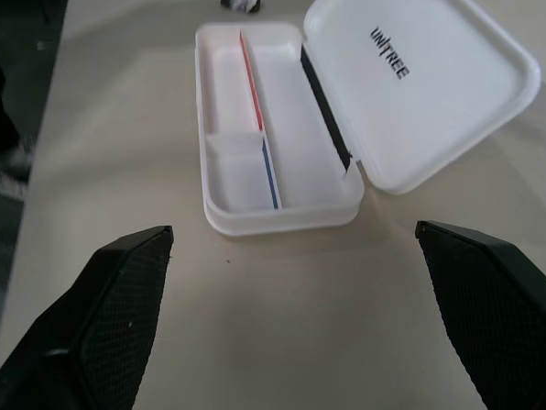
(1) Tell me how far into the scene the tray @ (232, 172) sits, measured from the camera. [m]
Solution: 0.221 m
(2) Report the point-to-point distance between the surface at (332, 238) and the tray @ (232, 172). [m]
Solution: 0.073 m
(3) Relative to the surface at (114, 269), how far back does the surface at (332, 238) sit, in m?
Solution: 0.130 m
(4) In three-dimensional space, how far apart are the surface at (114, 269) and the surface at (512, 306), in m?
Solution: 0.074 m
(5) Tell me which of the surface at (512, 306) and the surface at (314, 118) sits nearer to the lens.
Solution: the surface at (512, 306)
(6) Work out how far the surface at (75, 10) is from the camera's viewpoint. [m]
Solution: 0.353 m
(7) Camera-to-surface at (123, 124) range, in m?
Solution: 0.249 m
